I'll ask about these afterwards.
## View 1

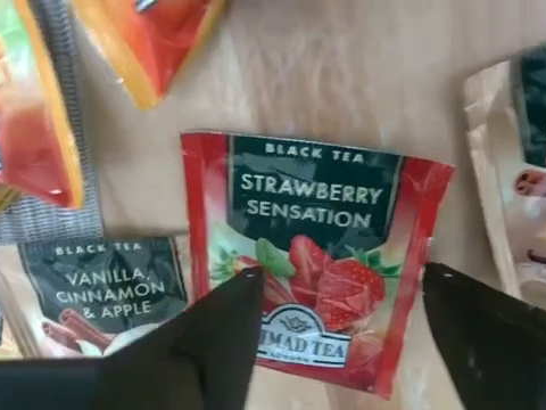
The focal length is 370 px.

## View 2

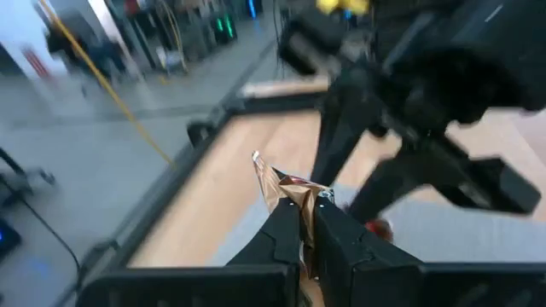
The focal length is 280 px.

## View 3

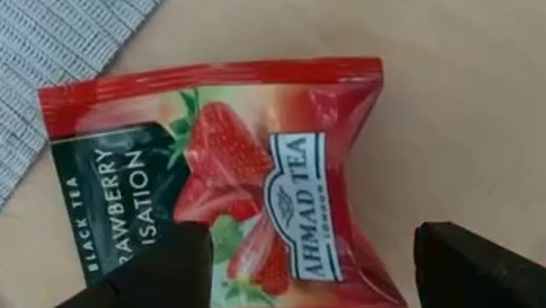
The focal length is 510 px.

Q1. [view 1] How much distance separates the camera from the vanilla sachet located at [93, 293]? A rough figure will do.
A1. 4 inches.

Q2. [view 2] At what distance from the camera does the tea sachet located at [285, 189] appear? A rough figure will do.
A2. 4 inches.

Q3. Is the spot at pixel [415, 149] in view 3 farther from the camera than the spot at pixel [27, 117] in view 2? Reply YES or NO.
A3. NO.

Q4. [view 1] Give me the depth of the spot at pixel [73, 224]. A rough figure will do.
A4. 4 inches.

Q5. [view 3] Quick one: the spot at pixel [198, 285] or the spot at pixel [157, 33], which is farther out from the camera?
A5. The spot at pixel [157, 33].

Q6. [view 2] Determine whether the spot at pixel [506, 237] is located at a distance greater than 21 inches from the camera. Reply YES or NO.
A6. NO.

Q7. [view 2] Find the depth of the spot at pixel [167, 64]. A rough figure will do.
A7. 170 inches.

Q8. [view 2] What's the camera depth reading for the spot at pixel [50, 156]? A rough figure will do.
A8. 117 inches.

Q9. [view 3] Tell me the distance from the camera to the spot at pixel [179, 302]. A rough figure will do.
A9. 3 inches.

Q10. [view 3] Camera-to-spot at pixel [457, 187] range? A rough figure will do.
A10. 5 inches.

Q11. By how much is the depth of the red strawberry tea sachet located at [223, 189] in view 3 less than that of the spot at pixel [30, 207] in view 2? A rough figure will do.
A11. 84 inches.

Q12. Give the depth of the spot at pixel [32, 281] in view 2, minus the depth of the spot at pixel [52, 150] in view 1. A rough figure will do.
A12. 59 inches.

